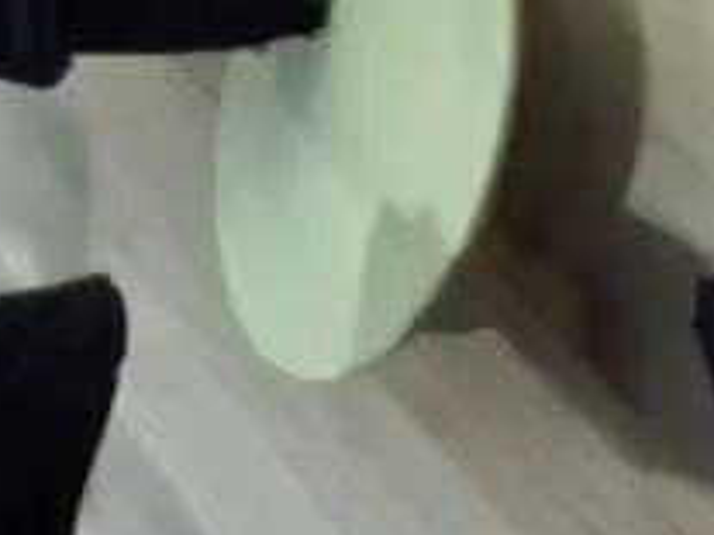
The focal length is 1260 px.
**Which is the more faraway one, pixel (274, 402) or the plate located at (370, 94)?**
pixel (274, 402)

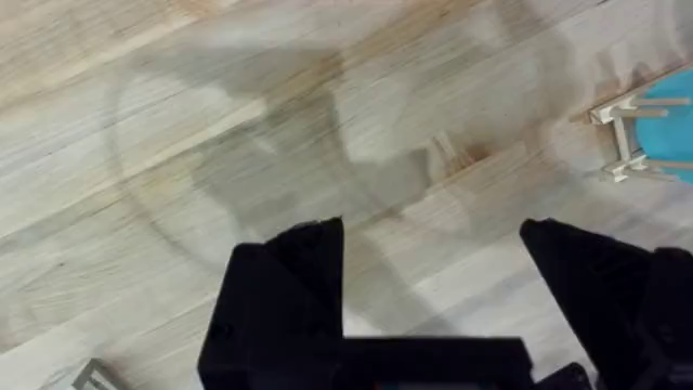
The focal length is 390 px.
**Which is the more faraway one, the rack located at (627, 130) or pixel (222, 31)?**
the rack located at (627, 130)

